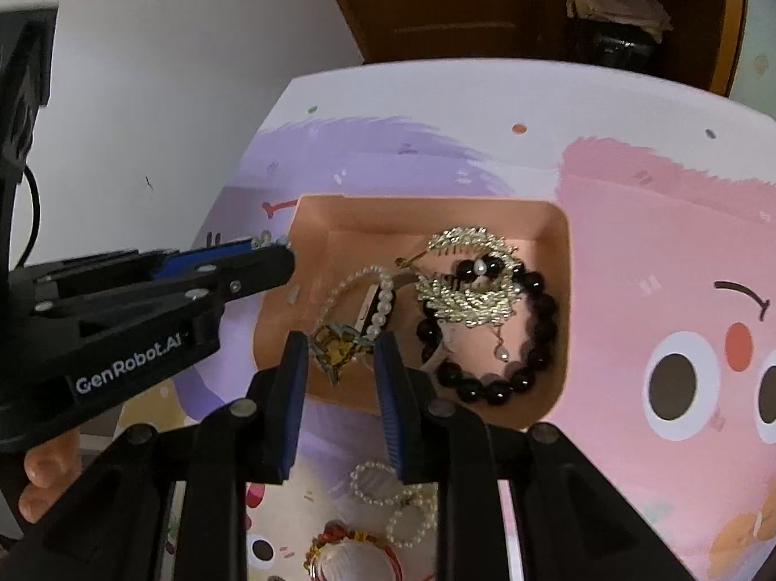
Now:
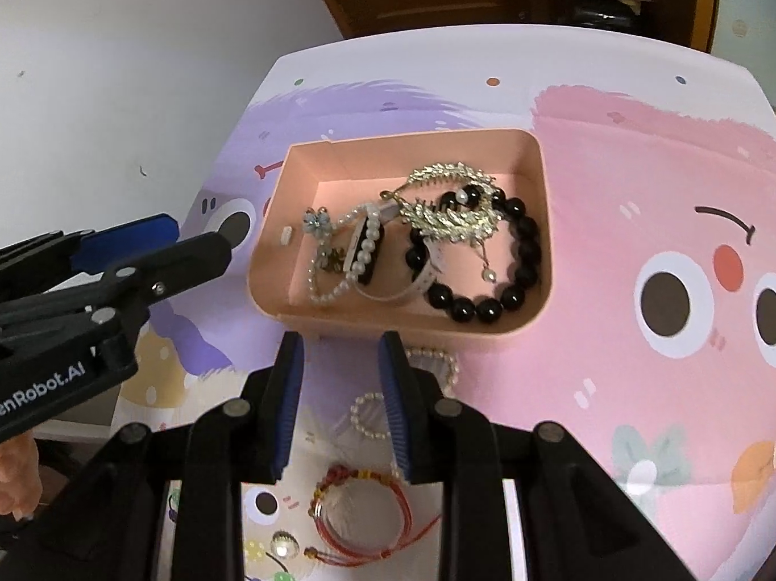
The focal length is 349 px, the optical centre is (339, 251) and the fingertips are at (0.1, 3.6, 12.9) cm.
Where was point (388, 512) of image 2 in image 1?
[381, 571]
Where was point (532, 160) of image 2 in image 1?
[556, 229]
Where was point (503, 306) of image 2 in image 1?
[513, 389]
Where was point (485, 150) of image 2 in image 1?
[508, 217]
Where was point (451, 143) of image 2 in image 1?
[473, 209]
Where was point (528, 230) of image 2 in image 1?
[547, 307]
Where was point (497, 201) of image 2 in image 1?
[517, 274]
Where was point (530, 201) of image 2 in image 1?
[550, 274]
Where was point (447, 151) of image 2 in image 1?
[469, 216]
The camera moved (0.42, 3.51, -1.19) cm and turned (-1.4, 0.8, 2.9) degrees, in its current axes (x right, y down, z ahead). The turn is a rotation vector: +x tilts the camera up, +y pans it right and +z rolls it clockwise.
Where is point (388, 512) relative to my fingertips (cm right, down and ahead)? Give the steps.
Same point in image 1: (381, 571)
Lens distortion: too large to triangulate
Estimated depth ~ 15.6 cm
Right of the camera ~ 2.8 cm
Down from the camera ~ 14.9 cm
Offset = (right, down, depth) - fingertips = (2.8, 14.9, 15.6) - (0.1, 3.6, 12.9) = (2.7, 11.3, 2.7) cm
Would closing now pinch that exact spot? no
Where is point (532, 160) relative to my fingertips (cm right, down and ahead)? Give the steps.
Same point in image 1: (556, 229)
Lens distortion: too large to triangulate
Estimated depth ~ 18.6 cm
Right of the camera ~ 11.9 cm
Down from the camera ~ -5.6 cm
Offset = (right, down, depth) - fingertips = (11.9, -5.6, 18.6) - (0.1, 3.6, 12.9) = (11.8, -9.2, 5.7) cm
Would closing now pinch that exact spot? no
